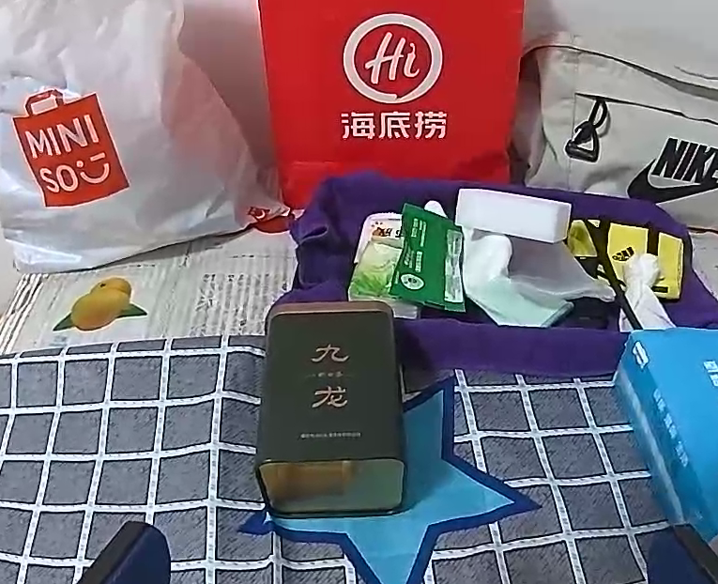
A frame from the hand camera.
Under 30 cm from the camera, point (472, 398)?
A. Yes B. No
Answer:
B
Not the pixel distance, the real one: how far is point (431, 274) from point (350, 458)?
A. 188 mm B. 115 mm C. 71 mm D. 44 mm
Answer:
A
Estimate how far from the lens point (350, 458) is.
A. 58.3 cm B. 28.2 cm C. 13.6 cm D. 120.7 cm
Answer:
B
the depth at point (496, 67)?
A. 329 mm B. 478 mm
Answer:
B
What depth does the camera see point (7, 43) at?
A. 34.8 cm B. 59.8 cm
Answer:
A
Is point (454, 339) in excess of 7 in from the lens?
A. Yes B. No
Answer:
A
